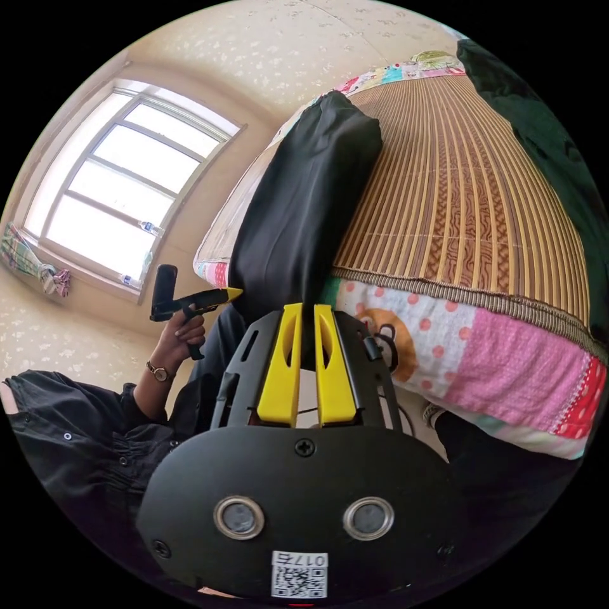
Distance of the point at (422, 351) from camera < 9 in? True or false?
True.

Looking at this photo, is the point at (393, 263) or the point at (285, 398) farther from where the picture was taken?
The point at (393, 263).

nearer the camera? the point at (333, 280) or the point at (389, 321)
The point at (389, 321).

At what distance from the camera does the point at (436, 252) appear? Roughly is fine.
4 in.

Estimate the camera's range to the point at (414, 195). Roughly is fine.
6 in.

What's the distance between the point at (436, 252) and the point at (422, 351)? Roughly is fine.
3 in.

